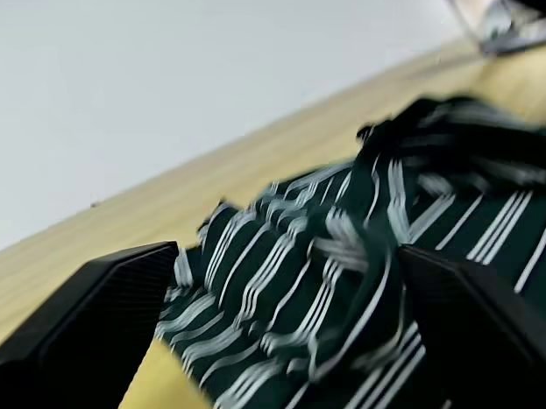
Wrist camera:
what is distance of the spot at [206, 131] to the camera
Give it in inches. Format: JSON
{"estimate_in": 27.5}
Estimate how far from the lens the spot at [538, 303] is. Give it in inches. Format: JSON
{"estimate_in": 4.6}
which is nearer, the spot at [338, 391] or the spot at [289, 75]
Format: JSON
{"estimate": "spot at [338, 391]"}
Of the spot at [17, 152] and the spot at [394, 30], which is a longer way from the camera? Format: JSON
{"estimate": "spot at [394, 30]"}
